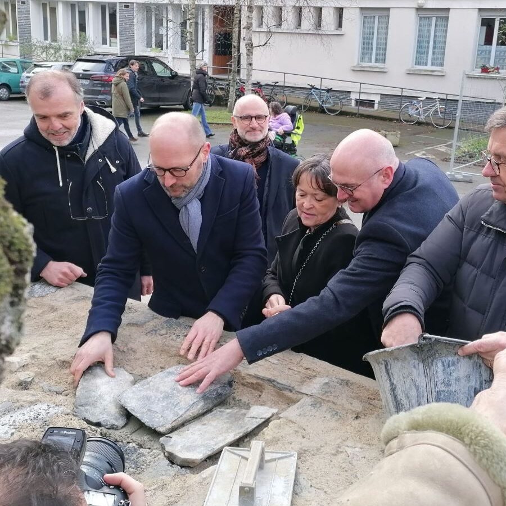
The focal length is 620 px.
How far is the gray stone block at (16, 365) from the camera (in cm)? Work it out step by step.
Opposite edges: (5, 366), (28, 360)
Real span ≈ 10.7 cm
Span in the image = √((28 - 5)² + (366 - 360)²) = 24 px
Distance from the camera = focal length × real span / span in the image = 620 × 10.7 / 24 = 276.4 cm
